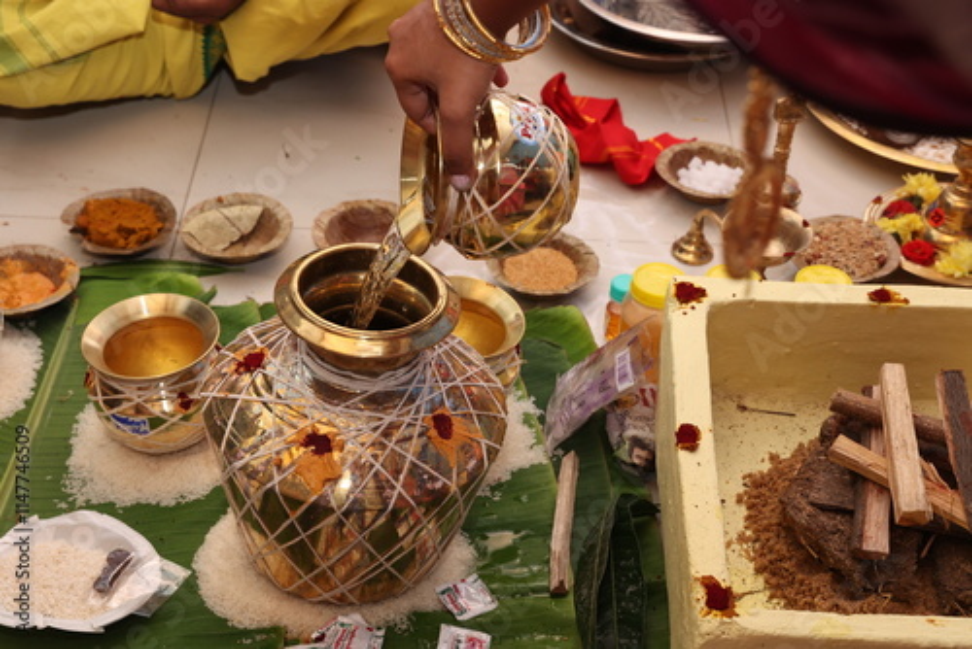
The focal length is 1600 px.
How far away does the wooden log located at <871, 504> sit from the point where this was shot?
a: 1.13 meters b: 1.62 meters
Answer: a: 1.13 meters
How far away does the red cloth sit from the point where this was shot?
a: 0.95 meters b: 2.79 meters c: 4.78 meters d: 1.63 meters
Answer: d: 1.63 meters
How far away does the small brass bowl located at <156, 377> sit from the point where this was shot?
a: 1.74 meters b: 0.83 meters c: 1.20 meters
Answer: c: 1.20 meters
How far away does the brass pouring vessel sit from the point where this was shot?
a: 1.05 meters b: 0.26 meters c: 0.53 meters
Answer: a: 1.05 meters
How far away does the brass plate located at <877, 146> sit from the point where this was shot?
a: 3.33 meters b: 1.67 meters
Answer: b: 1.67 meters
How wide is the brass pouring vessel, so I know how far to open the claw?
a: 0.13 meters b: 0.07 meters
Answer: a: 0.13 meters
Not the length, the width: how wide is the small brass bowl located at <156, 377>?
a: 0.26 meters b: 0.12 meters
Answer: b: 0.12 meters
